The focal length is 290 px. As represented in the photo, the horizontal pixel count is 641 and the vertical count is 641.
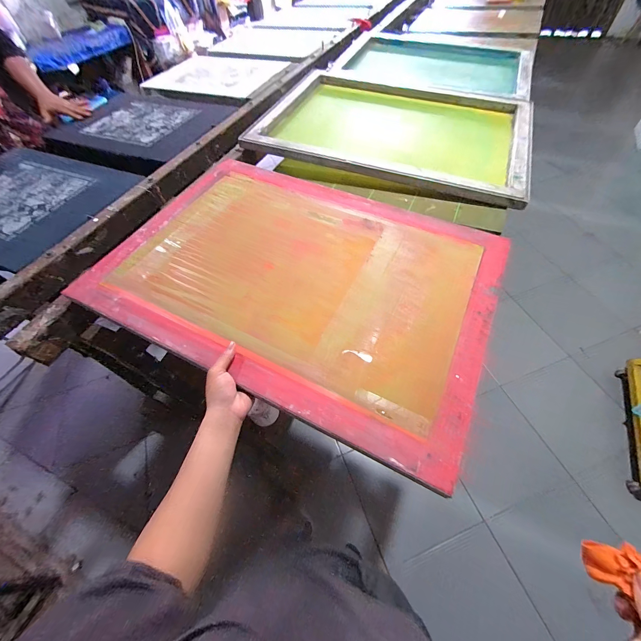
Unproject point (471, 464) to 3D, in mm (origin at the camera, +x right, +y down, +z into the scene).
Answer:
(656, 626, 1270)

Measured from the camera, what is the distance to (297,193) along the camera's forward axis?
640mm

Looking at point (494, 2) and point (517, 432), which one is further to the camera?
point (494, 2)

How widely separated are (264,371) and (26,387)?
1.878 meters

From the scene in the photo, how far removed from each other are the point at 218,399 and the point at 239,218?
1.266ft

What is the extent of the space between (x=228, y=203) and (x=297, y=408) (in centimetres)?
46.7

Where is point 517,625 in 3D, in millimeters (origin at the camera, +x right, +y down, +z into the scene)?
(614, 950, 909)

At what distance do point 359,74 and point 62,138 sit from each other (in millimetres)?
1126

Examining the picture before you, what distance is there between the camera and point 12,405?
1.520m

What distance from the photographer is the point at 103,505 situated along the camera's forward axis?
1.204 m

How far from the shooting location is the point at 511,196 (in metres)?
0.632

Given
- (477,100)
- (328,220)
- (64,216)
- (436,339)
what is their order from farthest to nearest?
(477,100)
(64,216)
(328,220)
(436,339)

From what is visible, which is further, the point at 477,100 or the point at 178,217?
the point at 477,100

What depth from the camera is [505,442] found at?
1237mm

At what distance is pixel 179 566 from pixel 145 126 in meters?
1.233

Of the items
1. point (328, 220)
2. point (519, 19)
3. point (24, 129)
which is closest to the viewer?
point (328, 220)

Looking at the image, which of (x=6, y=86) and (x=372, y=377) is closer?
(x=372, y=377)

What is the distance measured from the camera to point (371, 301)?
1.589 feet

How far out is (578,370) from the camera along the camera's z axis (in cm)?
137.0

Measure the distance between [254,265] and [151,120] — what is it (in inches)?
35.20

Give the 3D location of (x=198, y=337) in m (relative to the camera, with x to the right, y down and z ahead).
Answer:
(-0.195, 0.028, 0.466)

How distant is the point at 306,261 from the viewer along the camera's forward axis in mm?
544

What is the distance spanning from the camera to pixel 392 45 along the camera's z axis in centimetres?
122.3
